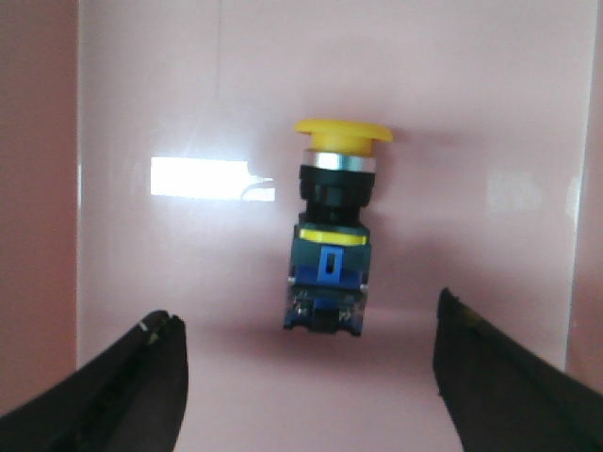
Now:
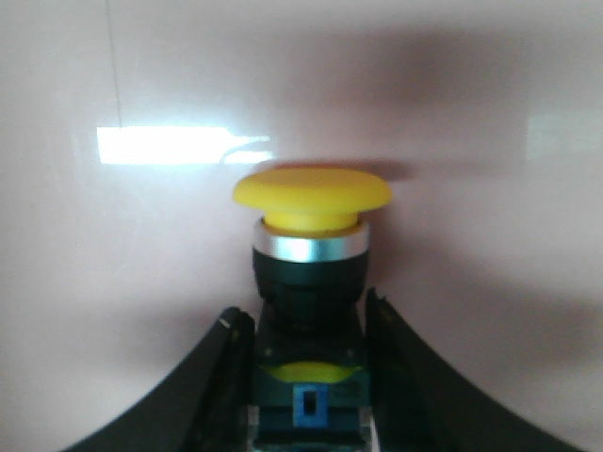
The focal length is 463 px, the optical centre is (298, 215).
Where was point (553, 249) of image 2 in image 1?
[492, 197]
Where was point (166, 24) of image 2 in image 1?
[248, 28]
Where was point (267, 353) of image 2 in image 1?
[306, 225]
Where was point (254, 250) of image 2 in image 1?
[302, 166]
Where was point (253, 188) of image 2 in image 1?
[304, 121]
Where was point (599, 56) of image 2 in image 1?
[524, 71]
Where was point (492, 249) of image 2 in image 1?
[452, 194]
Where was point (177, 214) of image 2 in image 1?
[241, 154]
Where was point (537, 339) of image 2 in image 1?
[481, 261]
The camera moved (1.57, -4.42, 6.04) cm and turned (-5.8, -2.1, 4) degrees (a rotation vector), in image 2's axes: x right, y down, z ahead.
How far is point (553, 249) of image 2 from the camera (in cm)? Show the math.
In image 1: (492, 197)
Lens distortion: small
Corrected for the turn = (492, 197) rotated by (5.8, 2.1, -4) degrees = (511, 135)
Shift in y = 135 - 249 = -114 px
Pixels from centre = 135 - 215 = -80 px
Depth = (focal length * move down - pixels from centre * move ahead) / shift = (463 * (-4.42) - (-80) * 6.04) / (-114) = (-2046.46 - (-483.2)) / (-114) = -1563.26 / (-114) = 13.7 cm
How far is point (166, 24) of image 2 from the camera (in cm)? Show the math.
In image 1: (248, 28)
Lens distortion: small
Corrected for the turn = (248, 28) rotated by (5.8, 2.1, -4) degrees = (248, -25)
Shift in x = 248 - 166 = 82 px
Pixels from centre = 248 - 298 = -50 px
Depth = (focal length * move right - pixels from centre * move ahead) / shift = (463 * 1.57 - (-50) * 6.04) / 82 = (726.91 - (-302)) / 82 = 1028.91 / 82 = 12.5 cm
